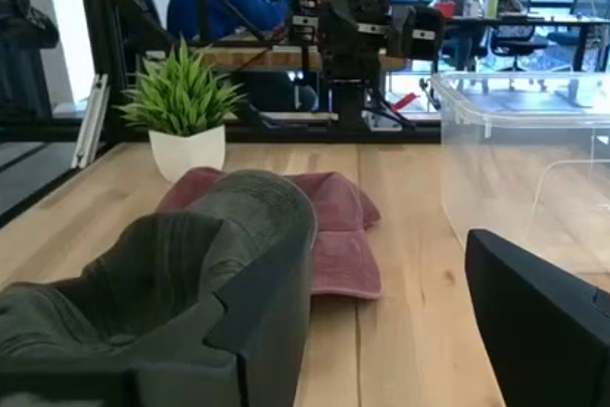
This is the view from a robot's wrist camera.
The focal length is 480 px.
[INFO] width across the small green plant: 0.102 meters
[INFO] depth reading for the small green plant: 0.554 meters
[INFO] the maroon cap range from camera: 0.367 meters
